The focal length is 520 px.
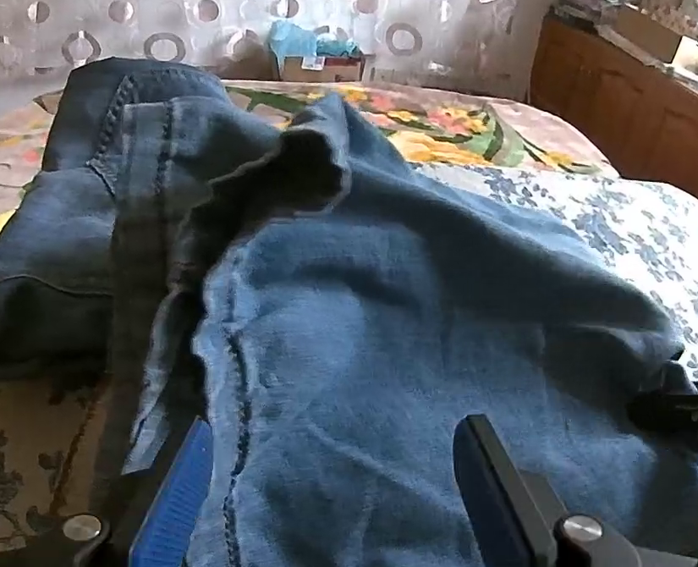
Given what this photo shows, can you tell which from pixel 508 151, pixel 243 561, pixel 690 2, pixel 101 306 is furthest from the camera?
pixel 690 2

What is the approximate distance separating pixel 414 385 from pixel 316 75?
1.592 metres

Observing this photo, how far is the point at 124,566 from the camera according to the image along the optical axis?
0.211ft

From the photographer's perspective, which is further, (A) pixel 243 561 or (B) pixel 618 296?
(B) pixel 618 296

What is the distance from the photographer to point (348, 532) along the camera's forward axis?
5.67 inches

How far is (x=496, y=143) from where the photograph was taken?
3.703ft

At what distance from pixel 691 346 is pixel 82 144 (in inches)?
16.27

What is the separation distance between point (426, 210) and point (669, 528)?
16.0 cm

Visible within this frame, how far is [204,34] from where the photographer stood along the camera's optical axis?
1.627 meters

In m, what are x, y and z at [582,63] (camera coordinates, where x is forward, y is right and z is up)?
(1.675, 0.861, 0.810)

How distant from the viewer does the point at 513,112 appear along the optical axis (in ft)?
4.327

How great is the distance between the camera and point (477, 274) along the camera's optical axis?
0.197m

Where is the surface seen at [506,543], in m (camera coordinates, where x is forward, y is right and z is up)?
(0.077, 0.027, -0.043)

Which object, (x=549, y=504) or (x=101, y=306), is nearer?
(x=549, y=504)

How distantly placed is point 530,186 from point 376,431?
1.051 ft

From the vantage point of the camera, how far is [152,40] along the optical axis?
1589 millimetres

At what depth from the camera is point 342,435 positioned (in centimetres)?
16.0

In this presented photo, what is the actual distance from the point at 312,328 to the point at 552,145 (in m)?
1.182

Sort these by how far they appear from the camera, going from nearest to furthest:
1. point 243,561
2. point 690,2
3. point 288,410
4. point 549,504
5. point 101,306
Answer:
point 549,504 < point 243,561 < point 288,410 < point 101,306 < point 690,2

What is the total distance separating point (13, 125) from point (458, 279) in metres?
0.946

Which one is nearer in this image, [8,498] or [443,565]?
[443,565]

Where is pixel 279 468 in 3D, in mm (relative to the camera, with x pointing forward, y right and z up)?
(148, -20, -55)

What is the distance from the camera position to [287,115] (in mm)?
1059
